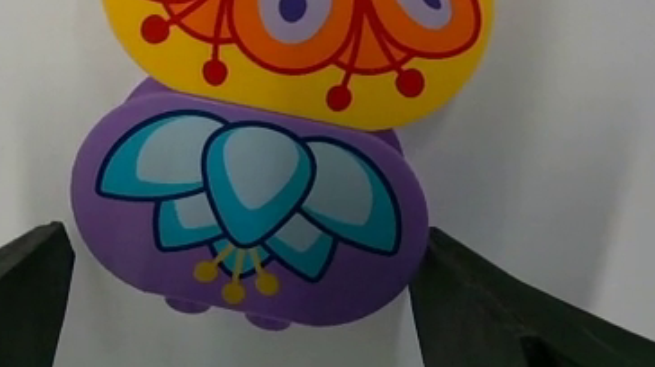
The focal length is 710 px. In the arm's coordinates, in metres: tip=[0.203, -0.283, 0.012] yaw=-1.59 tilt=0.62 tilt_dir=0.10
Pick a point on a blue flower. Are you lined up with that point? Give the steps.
Blue flower: at (251, 191)
Going straight down, the gripper lands at: (235, 243)
Error right in the picture ≈ 0.006 m
Error up in the picture ≈ 0.018 m
Picture right, in the arm's axes = (cos(yaw), sin(yaw)) = (cos(-1.59), sin(-1.59)) = (-0.019, -1.000)
Picture up, in the arm's axes = (-sin(yaw), cos(yaw)) = (1.000, -0.019)
Move = error right × picture right + error up × picture up = 0.006 × (-0.019, -1.000) + 0.018 × (1.000, -0.019) = (0.018, -0.006) m
New position = tip + move = (0.203, -0.283) + (0.018, -0.006) = (0.221, -0.289) m
Length of the move = √(0.018² + (-0.006)²) = 0.019 m
Lined up (within 0.02 m)? 0.019 < 0.02, so yes
